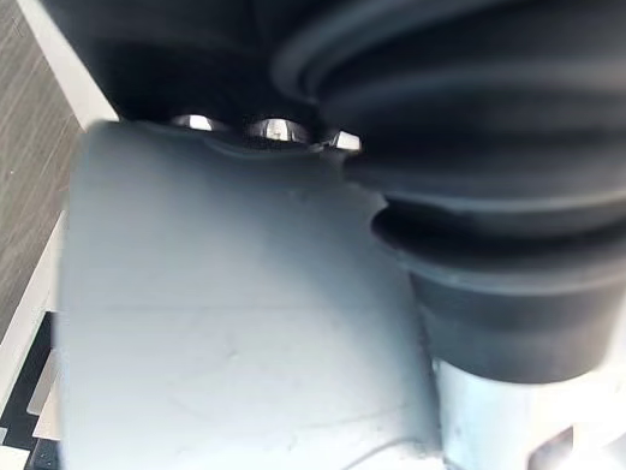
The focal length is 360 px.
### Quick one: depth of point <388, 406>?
Estimated at 6.9 cm.

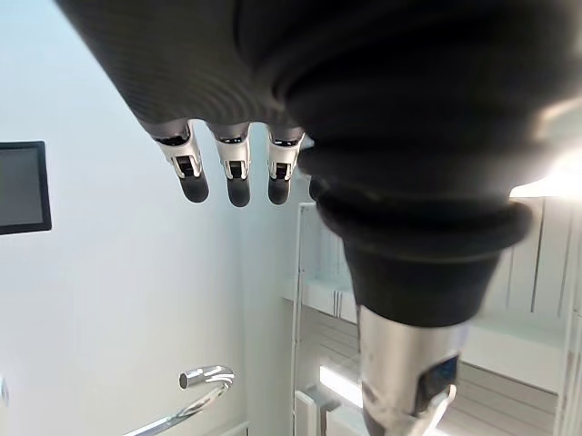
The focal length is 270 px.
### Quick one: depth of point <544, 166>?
Estimated at 6.4 cm.

